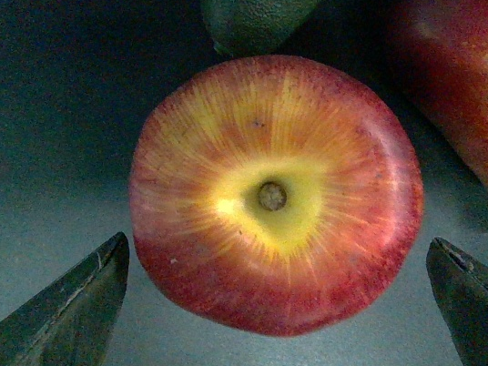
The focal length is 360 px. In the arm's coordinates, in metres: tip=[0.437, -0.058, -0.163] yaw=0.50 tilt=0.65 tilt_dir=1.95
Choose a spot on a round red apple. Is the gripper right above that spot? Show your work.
Round red apple: at (275, 196)
Where the gripper would land: (276, 248)
Error right in the picture: about -0.003 m
Error up in the picture: about 0.014 m
Picture right, in the arm's axes = (cos(yaw), sin(yaw)) = (cos(0.50), sin(0.50)) = (0.878, 0.479)
Picture up, in the arm's axes = (-sin(yaw), cos(yaw)) = (-0.479, 0.878)
Move = error right * picture right + error up * picture up = -0.003 * (0.878, 0.479) + 0.014 * (-0.479, 0.878) = (-0.009, 0.011) m
New position = tip + move = (0.437, -0.058) + (-0.009, 0.011) = (0.428, -0.047) m
Distance to move = sqrt((-0.009)^2 + 0.011^2) = 0.014 m
Lined up (within 0.02 m)? 0.014 < 0.02, so yes
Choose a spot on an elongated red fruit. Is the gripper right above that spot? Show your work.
Elongated red fruit: at (475, 64)
Where the gripper would land: (276, 248)
Error right in the picture: about 0.058 m
Error up in the picture: about 0.054 m
Picture right, in the arm's axes = (cos(yaw), sin(yaw)) = (cos(0.50), sin(0.50)) = (0.878, 0.479)
Picture up, in the arm's axes = (-sin(yaw), cos(yaw)) = (-0.479, 0.878)
Move = error right * picture right + error up * picture up = 0.058 * (0.878, 0.479) + 0.054 * (-0.479, 0.878) = (0.025, 0.075) m
New position = tip + move = (0.437, -0.058) + (0.025, 0.075) = (0.462, 0.017) m
Distance to move = sqrt(0.025^2 + 0.075^2) = 0.079 m
Lined up (within 0.02 m)? 0.079 >= 0.02, so no
